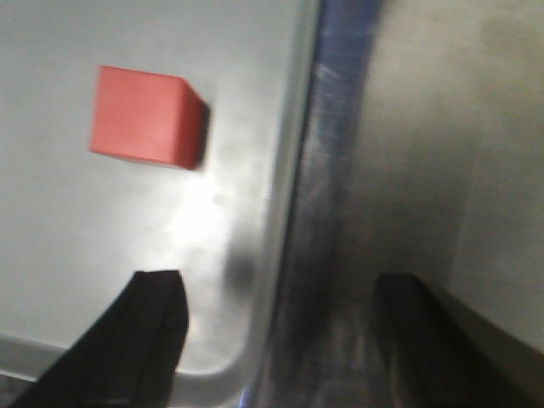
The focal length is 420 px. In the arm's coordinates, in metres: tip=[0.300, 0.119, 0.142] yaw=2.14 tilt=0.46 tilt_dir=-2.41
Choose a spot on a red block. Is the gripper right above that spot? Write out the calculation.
Red block: pixel (148, 114)
Going straight down, the gripper lands at: (282, 267)
Error right in the image ≈ -0.052 m
Error up in the image ≈ 0.063 m
Image right, in the arm's axes = (cos(yaw), sin(yaw)) = (cos(2.14), sin(2.14)) = (-0.539, 0.842)
Image up, in the arm's axes = (-sin(yaw), cos(yaw)) = (-0.842, -0.539)
Move = error right × image right + error up × image up = -0.052 × (-0.539, 0.842) + 0.063 × (-0.842, -0.539) = (-0.025, -0.078) m
Goal = tip + move = (0.300, 0.119) + (-0.025, -0.078) = (0.275, 0.041) m
Length of the move = √((-0.025)² + (-0.078)²) = 0.082 m
Lined up (within 0.02 m)? 0.082 ≥ 0.02, so no
